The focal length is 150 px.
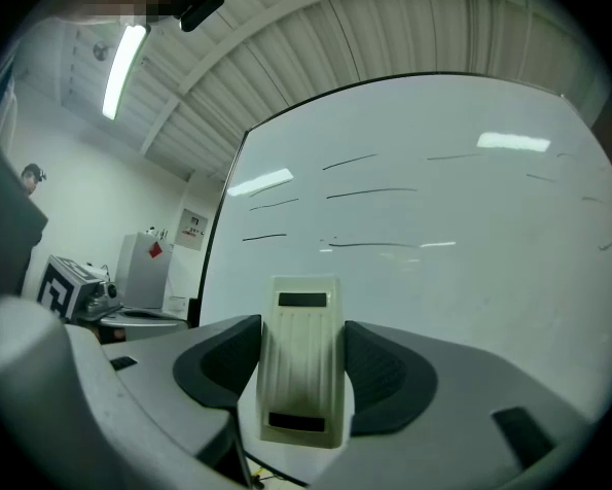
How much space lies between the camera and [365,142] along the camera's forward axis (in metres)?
0.24

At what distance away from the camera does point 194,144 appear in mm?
1649

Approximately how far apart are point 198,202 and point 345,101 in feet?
9.09

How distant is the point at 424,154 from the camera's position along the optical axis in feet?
0.60

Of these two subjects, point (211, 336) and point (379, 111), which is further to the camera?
point (379, 111)

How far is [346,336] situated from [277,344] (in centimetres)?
4.1

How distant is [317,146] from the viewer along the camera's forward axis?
0.28 m

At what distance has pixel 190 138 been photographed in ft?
5.06

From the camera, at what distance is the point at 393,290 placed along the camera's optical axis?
16.3 centimetres

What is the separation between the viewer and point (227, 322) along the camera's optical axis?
0.259ft

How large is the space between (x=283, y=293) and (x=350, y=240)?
0.446 feet

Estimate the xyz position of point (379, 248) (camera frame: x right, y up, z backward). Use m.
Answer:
(0.091, -0.005, -0.184)

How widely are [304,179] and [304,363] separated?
271 millimetres

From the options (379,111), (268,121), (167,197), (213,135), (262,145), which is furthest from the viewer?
(167,197)

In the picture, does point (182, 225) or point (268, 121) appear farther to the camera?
point (182, 225)

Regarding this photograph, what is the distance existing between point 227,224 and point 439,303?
1.336 feet

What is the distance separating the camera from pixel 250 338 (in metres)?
0.08

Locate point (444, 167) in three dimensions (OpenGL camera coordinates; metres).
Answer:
(0.200, 0.112, -0.165)

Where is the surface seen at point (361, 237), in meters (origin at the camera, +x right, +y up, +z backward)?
(0.073, 0.010, -0.198)

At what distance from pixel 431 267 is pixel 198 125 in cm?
239.2

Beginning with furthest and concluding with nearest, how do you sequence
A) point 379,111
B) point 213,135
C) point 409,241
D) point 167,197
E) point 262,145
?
point 167,197 > point 213,135 > point 262,145 > point 379,111 > point 409,241

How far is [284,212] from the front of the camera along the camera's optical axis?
10.69 inches
